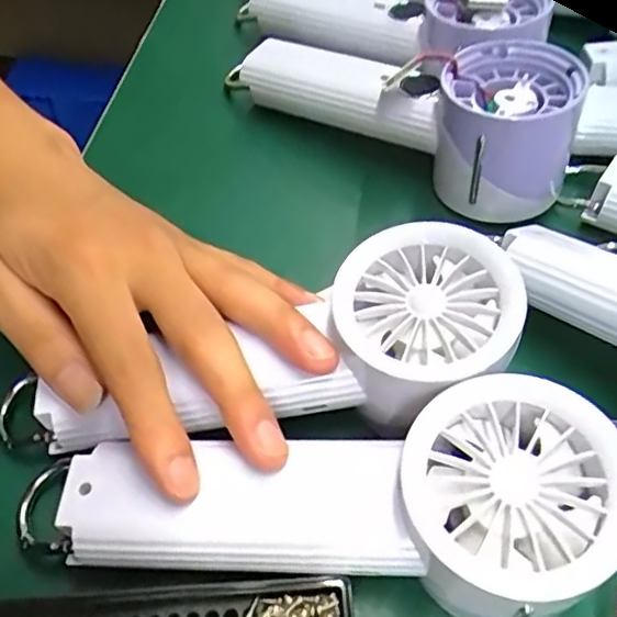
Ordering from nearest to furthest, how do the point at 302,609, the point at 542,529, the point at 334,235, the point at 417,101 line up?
the point at 542,529
the point at 302,609
the point at 417,101
the point at 334,235

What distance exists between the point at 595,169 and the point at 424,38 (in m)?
0.113

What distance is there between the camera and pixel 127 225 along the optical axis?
237mm

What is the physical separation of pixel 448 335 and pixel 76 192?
155 mm

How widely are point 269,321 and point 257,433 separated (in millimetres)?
41

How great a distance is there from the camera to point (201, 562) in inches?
7.69

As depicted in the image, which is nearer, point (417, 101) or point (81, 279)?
point (81, 279)

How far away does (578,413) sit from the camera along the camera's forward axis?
18.1 centimetres

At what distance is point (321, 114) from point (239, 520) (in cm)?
22.1

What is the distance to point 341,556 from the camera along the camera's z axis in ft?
0.615

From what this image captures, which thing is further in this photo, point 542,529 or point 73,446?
point 73,446

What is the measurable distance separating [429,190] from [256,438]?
0.587ft

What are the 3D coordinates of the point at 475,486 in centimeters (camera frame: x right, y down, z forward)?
(4.8, 5.2, 17.8)

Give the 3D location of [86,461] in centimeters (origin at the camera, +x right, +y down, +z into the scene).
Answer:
(-7.6, 5.2, 21.1)

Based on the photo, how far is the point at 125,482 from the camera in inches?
7.99

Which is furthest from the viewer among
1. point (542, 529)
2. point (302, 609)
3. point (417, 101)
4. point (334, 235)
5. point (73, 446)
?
point (334, 235)

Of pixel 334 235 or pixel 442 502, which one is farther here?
pixel 334 235

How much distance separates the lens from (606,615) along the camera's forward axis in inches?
8.17

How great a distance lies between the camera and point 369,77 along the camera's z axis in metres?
0.310

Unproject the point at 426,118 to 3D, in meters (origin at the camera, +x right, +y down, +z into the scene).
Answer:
(0.056, -0.090, 0.291)

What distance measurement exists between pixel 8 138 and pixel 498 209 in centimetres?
22.9

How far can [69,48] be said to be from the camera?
34.24 inches

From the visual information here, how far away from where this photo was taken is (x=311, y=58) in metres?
0.332
